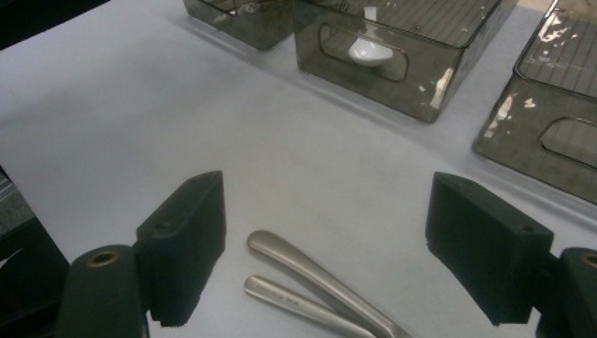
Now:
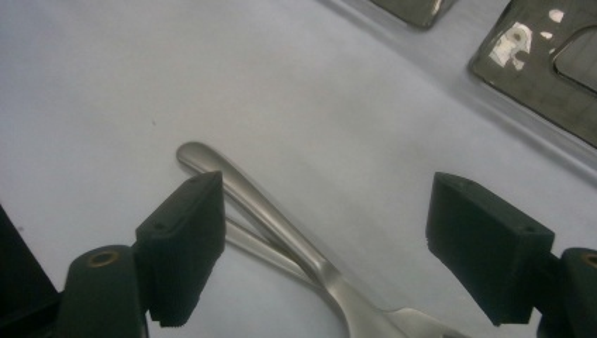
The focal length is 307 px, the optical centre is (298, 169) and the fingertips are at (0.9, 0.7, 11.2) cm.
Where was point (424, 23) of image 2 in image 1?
[429, 117]
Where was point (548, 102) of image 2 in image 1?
[545, 171]
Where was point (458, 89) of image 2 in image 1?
[468, 166]
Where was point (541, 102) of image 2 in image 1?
[539, 171]
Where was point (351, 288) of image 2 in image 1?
out of view
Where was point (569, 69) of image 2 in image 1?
[553, 145]
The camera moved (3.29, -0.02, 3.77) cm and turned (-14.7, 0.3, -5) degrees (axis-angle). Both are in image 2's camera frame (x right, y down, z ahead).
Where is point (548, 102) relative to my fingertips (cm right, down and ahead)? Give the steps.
Match in image 1: (545, 171)
Lens distortion: small, but the point shifts too little to triangulate reliably
Depth ~ 17.4 cm
Right of the camera ~ 14.3 cm
Down from the camera ~ -3.9 cm
From the fingertips = (right, down, depth) - fingertips = (14.3, -3.9, 17.4) - (0.9, 0.7, 11.2) = (13.4, -4.6, 6.2) cm
If I closed now, would that point be between the fingertips? no
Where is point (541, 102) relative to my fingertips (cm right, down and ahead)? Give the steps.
Match in image 1: (539, 171)
Lens distortion: small
Without the rotation = (539, 171) rotated by (14.7, -0.3, 5) degrees = (544, 113)
Disparity in y = 113 - 102 = 11 px
Pixels from centre = 113 - 169 = -56 px
Depth = (focal length * move down - pixels from centre * move ahead) / disparity = (307 * (-0.02) - (-56) * 3.77) / 11 = (-6.14 - (-211.12)) / 11 = 204.98 / 11 = 18.6 cm
Right of the camera ~ 14.9 cm
Down from the camera ~ -4.1 cm
From the fingertips = (right, down, depth) - fingertips = (14.9, -4.1, 18.6) - (0.9, 0.7, 11.2) = (14.0, -4.8, 7.4) cm
If I closed now, would that point be between the fingertips? no
